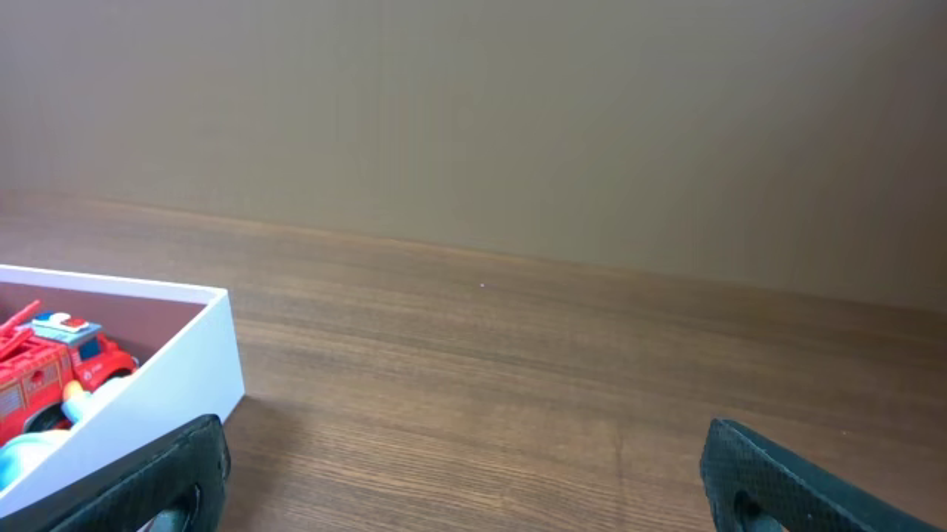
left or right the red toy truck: Left.
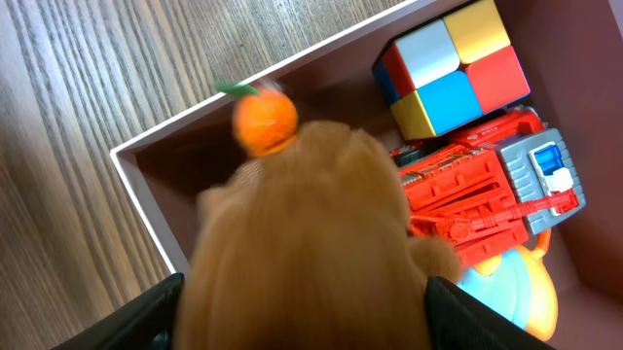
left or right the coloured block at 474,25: Right.
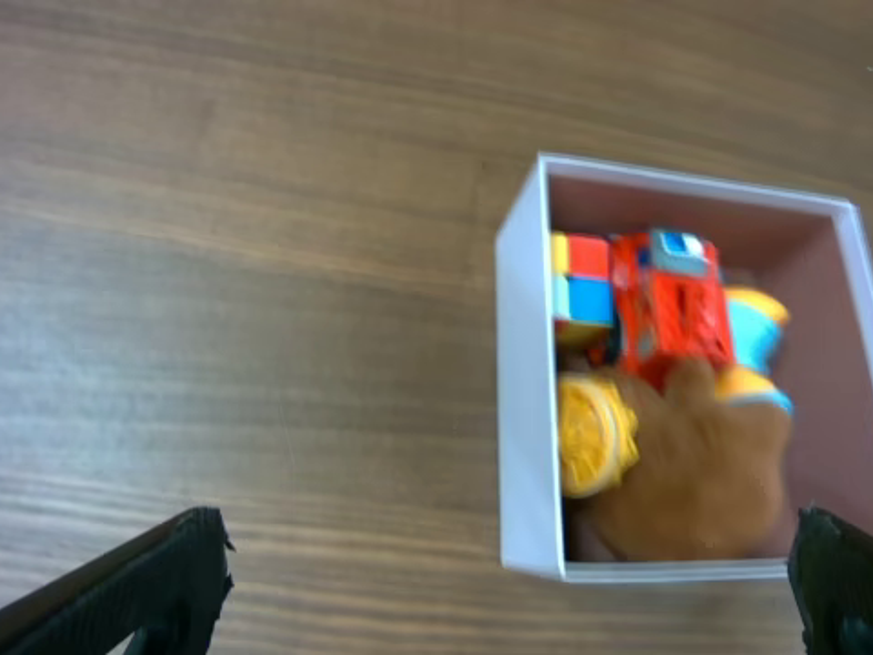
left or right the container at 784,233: Right.
